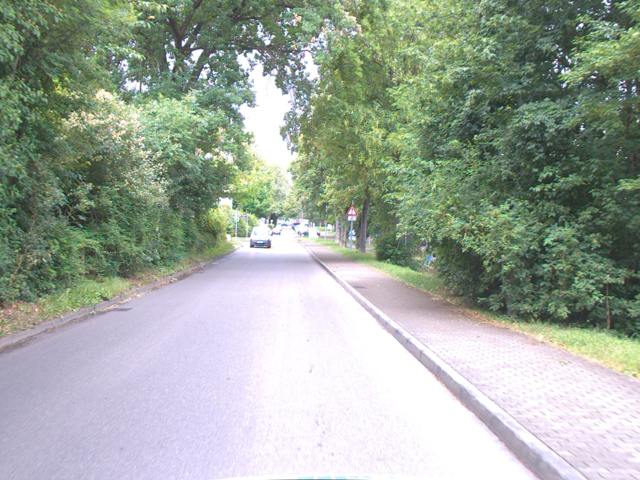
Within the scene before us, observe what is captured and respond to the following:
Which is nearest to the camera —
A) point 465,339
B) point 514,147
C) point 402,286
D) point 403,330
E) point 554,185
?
point 465,339

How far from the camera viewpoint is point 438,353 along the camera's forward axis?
8.13 meters

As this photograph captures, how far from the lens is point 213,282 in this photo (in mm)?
20755

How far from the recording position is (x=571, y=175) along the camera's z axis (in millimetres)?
10373

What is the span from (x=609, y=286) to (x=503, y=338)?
3.01 metres

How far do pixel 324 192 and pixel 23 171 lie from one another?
165 feet

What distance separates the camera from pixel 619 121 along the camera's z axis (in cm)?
1127

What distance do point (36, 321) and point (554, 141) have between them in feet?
28.9

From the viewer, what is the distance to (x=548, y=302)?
11012 mm

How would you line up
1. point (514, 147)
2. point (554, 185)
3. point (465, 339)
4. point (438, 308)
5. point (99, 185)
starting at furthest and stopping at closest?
point (99, 185) > point (438, 308) > point (514, 147) > point (554, 185) > point (465, 339)

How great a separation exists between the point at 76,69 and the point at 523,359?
337 inches

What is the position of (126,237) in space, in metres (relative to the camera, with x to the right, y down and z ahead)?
(-4.93, -0.07, 16.38)

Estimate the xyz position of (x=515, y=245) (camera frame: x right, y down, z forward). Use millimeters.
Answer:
(3273, 94, 10852)

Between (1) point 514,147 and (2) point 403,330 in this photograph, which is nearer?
(2) point 403,330

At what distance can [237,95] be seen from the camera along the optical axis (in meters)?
23.2

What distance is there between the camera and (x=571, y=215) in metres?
11.2

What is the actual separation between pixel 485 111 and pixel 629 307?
4506 mm

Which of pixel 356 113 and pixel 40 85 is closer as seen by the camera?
pixel 40 85

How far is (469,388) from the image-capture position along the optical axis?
20.8 feet

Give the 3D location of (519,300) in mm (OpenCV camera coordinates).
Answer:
(3629, 1051, 11790)

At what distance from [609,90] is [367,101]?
2327 cm

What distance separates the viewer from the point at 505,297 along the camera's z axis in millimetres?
11886

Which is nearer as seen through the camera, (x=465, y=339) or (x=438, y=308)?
(x=465, y=339)
